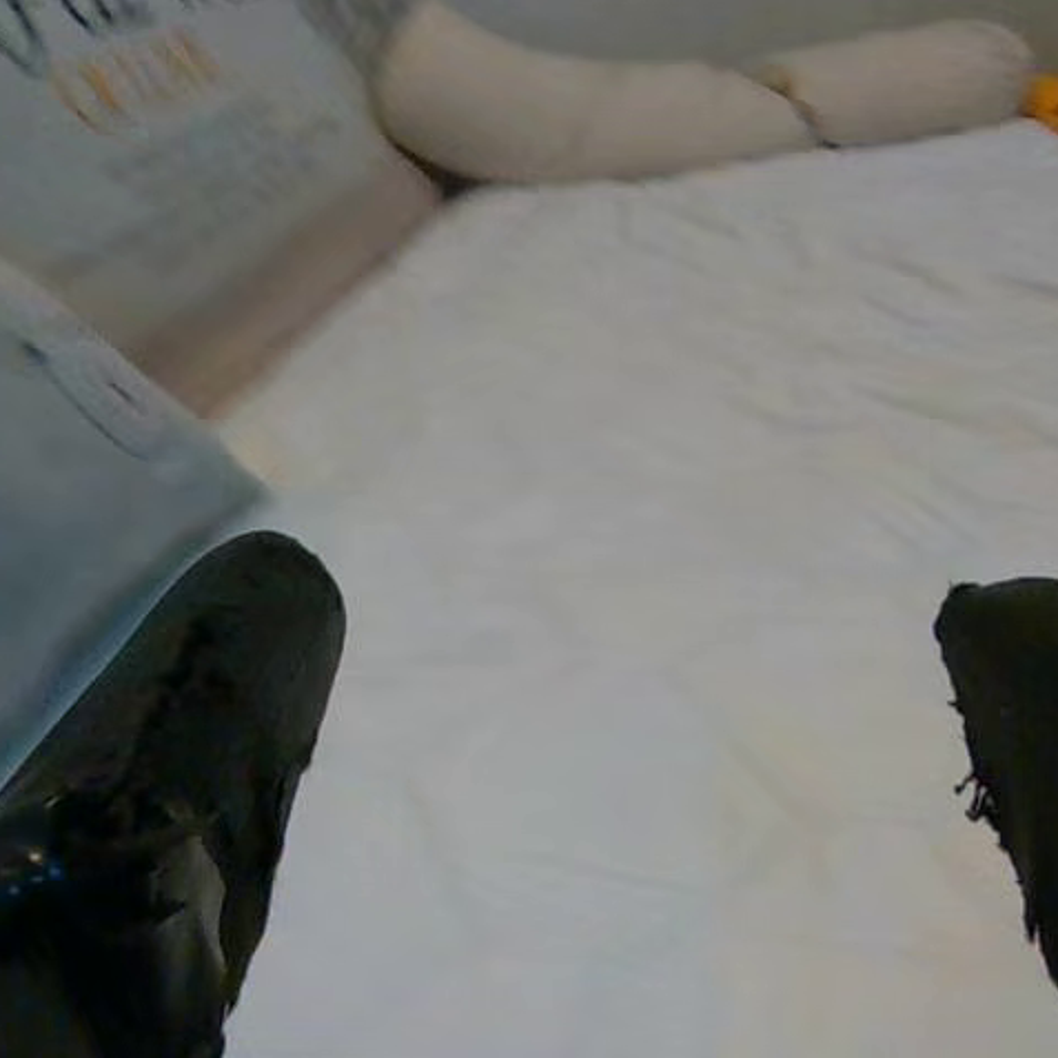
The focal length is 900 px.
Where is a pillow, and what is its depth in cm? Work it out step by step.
Position in the image: (695, 125)
Opposite edges: (380, 70), (740, 158)
Apparent span = sqrt((740 - 380)**2 + (158 - 70)**2) = 371 px
Real span ~ 41.2 cm
Depth = focal length * real span / apparent span = 900 * 41.2 / 371 = 99.9 cm
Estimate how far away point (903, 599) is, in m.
0.38
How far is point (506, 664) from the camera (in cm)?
38.0
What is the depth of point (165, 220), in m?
0.64
